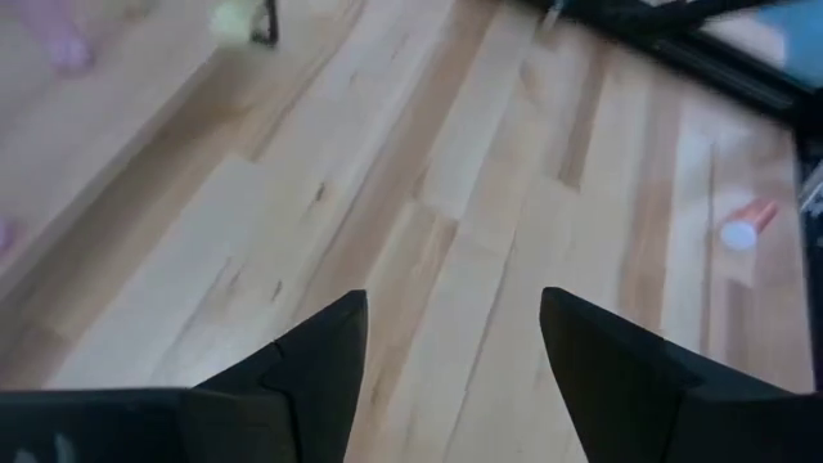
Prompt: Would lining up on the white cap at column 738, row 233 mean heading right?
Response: yes

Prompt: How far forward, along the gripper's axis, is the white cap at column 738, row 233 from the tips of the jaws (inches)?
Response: About 10.5 in, forward only.

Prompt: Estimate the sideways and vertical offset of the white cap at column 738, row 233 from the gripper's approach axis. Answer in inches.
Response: Move the gripper 11.4 in right and 2.9 in down.

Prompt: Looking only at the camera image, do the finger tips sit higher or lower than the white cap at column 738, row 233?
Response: In the camera image, the finger tips appear lower than the white cap at column 738, row 233.

